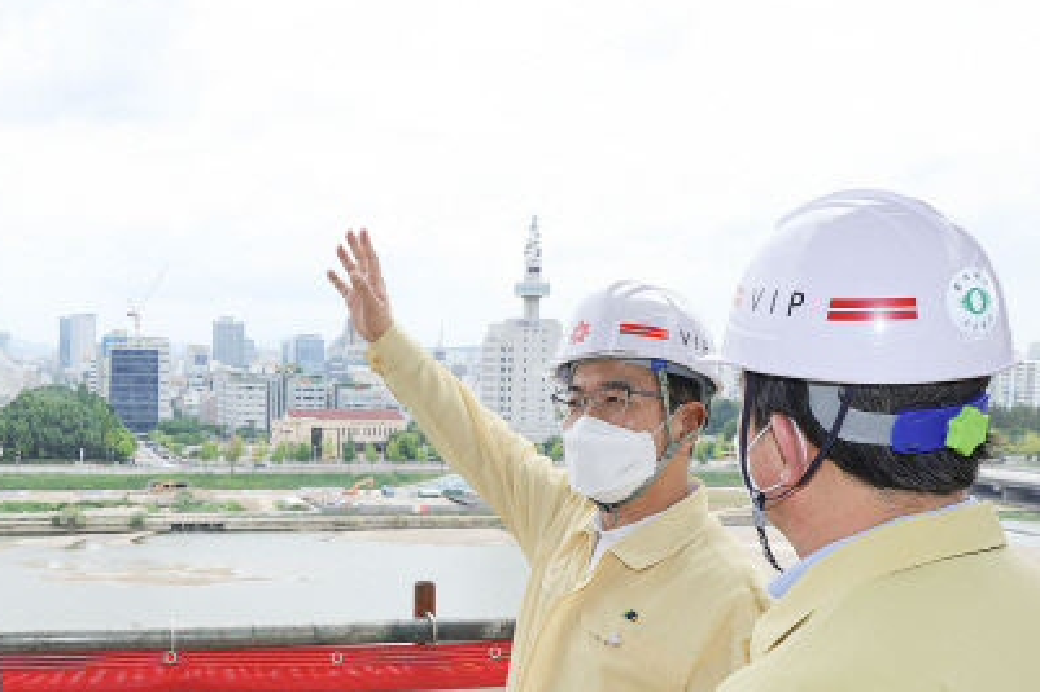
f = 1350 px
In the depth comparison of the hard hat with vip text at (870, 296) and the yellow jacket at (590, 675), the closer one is the hard hat with vip text.
